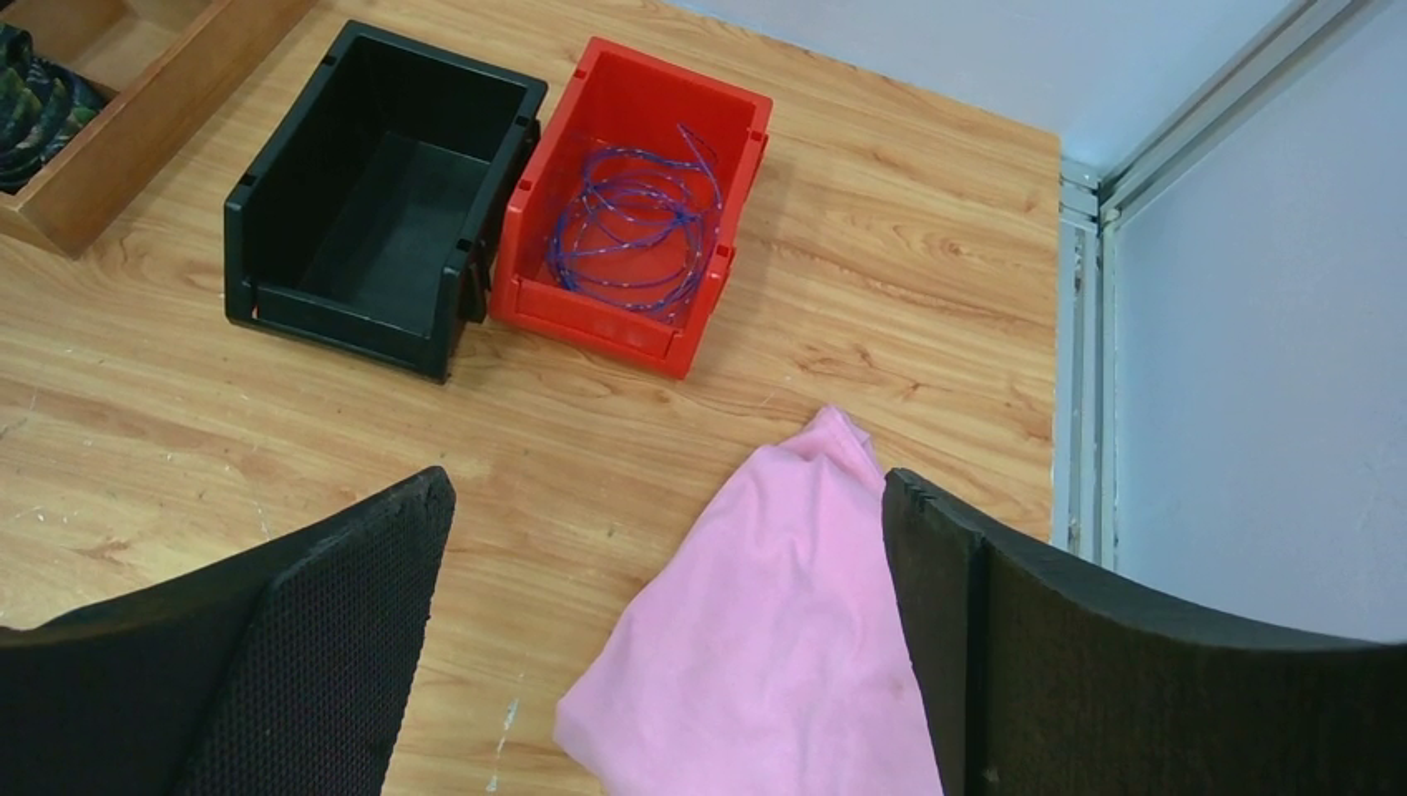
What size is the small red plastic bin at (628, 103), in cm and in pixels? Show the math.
True span: about 18.4 cm
Edge pixels: (582, 346), (675, 67)
Apparent span = sqrt((675 - 582)^2 + (346 - 67)^2) = 294 px
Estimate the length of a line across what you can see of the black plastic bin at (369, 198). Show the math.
True span: about 18.1 cm
Edge pixels: (329, 343), (420, 43)
Apparent span = sqrt((420 - 329)^2 + (343 - 43)^2) = 313 px
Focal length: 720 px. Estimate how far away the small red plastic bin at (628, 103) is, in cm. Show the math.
Distance = focal length * true span / apparent span = 720 * 18.4 / 294 = 45.1 cm
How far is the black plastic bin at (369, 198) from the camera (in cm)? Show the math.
Distance = focal length * true span / apparent span = 720 * 18.1 / 313 = 41.6 cm
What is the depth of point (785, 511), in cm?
39.0
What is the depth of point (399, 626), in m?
0.121
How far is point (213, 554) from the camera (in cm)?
35.9
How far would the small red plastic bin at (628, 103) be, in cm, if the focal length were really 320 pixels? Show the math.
Distance = focal length * true span / apparent span = 320 * 18.4 / 294 = 20.0 cm
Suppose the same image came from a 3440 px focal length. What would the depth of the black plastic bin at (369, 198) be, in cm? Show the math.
Distance = focal length * true span / apparent span = 3440 * 18.1 / 313 = 198.9 cm
